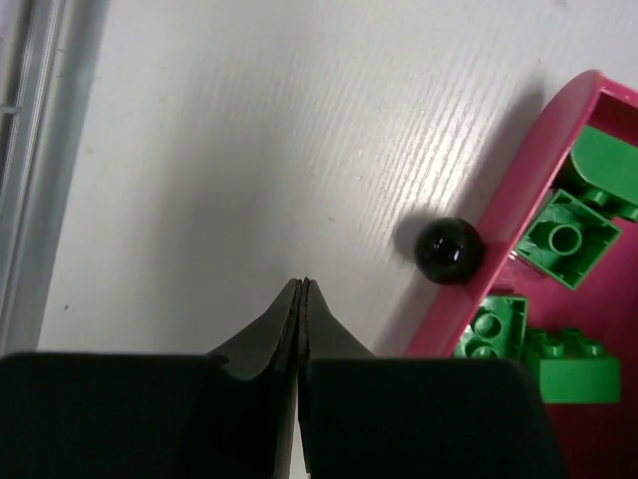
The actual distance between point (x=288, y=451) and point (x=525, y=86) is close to 7 inches.
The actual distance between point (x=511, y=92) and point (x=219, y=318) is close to 7 inches.
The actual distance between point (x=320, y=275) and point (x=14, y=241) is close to 7 inches.
